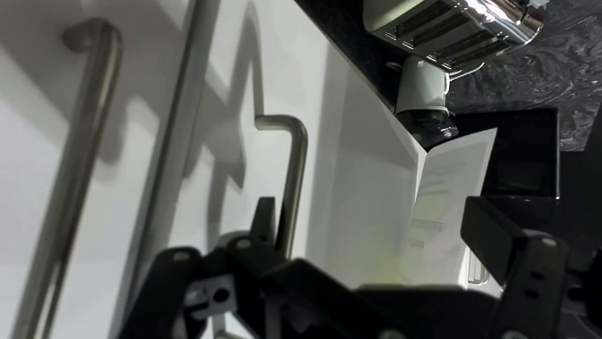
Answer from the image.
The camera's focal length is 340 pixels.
Q1. How far does pixel 403,110 lie from the point of view of this shot?
A1. About 1092 mm

Q2. What's the distance to pixel 411,114 from the camera position?
A2. About 1094 mm

Q3. how much further is pixel 481,247 than pixel 4,145 from the cam
A3. About 39 mm

Q4. What's the camera depth reading for pixel 283,305?
A4. About 92 mm

Q5. Compute the depth of pixel 344,18 in camera coordinates.
A5. About 912 mm

